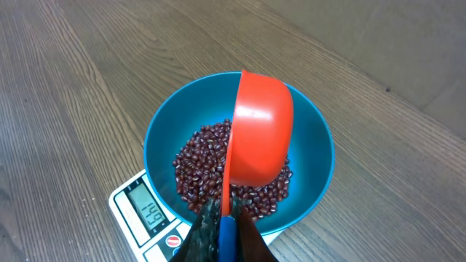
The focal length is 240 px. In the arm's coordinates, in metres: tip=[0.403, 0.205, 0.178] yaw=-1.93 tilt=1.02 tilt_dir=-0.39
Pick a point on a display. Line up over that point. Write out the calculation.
Display: pixel (151, 214)
Where the gripper would land: (223, 259)
Offset right in the picture ≈ -0.080 m
Offset up in the picture ≈ 0.042 m
Picture right, in the arm's axes = (cos(yaw), sin(yaw)) = (cos(-1.93), sin(-1.93)) = (-0.352, -0.936)
Picture up, in the arm's axes = (-sin(yaw), cos(yaw)) = (0.936, -0.352)
Move = offset right × picture right + offset up × picture up = -0.080 × (-0.352, -0.936) + 0.042 × (0.936, -0.352) = (0.067, 0.060) m
Target = tip + move = (0.403, 0.205) + (0.067, 0.060) = (0.470, 0.265) m
Distance to move = √(0.067² + 0.060²) = 0.090 m
Lined up before the move (within 0.02 m)? 0.090 ≥ 0.02, so no
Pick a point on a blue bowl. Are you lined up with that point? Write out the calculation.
Blue bowl: pixel (199, 105)
Where the gripper would land: (223, 259)
Offset right in the picture ≈ -0.030 m
Offset up in the picture ≈ 0.149 m
Picture right, in the arm's axes = (cos(yaw), sin(yaw)) = (cos(-1.93), sin(-1.93)) = (-0.352, -0.936)
Picture up, in the arm's axes = (-sin(yaw), cos(yaw)) = (0.936, -0.352)
Move = offset right × picture right + offset up × picture up = -0.030 × (-0.352, -0.936) + 0.149 × (0.936, -0.352) = (0.150, -0.024) m
Target = tip + move = (0.403, 0.205) + (0.150, -0.024) = (0.553, 0.181) m
Distance to move = √(0.150² + (-0.024)²) = 0.152 m
Lined up (within 0.02 m)? 0.152 ≥ 0.02, so no
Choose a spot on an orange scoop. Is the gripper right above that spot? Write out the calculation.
Orange scoop: pixel (263, 115)
Where the gripper would land: (223, 259)
Offset right in the picture ≈ 0.016 m
Offset up in the picture ≈ 0.046 m
Picture right, in the arm's axes = (cos(yaw), sin(yaw)) = (cos(-1.93), sin(-1.93)) = (-0.352, -0.936)
Picture up, in the arm's axes = (-sin(yaw), cos(yaw)) = (0.936, -0.352)
Move = offset right × picture right + offset up × picture up = 0.016 × (-0.352, -0.936) + 0.046 × (0.936, -0.352) = (0.037, -0.031) m
Target = tip + move = (0.403, 0.205) + (0.037, -0.031) = (0.440, 0.174) m
Distance to move = √(0.037² + (-0.031)²) = 0.048 m
Lined up (within 0.02 m)? 0.048 ≥ 0.02, so no
